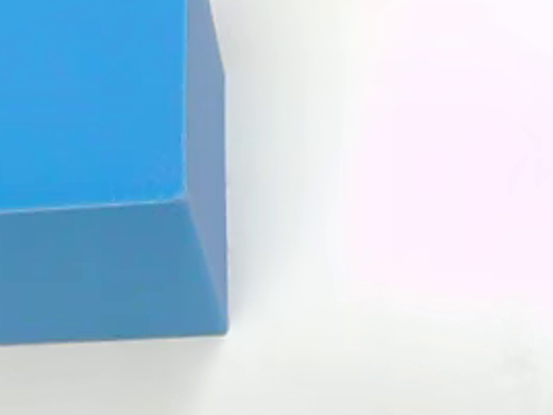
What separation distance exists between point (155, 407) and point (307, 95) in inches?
2.35

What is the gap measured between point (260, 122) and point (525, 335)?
0.058m

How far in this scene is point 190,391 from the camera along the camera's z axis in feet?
0.728

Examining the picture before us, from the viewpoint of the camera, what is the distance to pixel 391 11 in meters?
0.248

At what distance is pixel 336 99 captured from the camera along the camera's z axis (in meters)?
0.241

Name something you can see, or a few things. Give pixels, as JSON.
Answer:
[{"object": "blue cube", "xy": [38, 126]}]

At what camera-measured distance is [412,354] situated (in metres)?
0.222

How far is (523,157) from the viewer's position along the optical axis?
0.234m

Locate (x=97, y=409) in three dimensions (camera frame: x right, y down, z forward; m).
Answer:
(-0.029, 0.032, 0.222)

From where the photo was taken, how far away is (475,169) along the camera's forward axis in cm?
23.4

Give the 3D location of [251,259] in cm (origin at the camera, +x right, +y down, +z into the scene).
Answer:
(-0.4, 0.8, 23.0)

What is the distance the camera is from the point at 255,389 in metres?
0.221

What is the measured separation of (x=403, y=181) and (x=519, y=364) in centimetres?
3.6

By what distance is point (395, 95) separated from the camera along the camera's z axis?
0.789 feet

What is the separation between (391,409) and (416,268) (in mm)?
24
